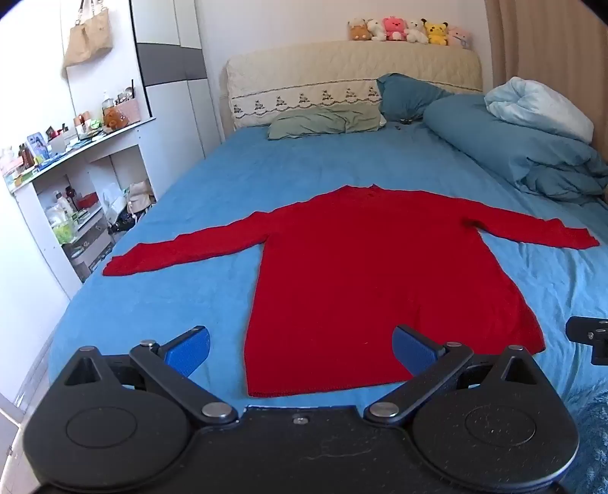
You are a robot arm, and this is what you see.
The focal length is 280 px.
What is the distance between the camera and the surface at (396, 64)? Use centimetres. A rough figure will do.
Looks like 142 cm.
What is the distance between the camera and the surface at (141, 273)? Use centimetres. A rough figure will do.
Looks like 52 cm.
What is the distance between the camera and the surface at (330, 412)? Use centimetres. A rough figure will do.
Looks like 6 cm.
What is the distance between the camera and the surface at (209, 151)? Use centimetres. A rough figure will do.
Looks like 169 cm.
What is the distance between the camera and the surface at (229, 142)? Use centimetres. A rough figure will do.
Looks like 145 cm.
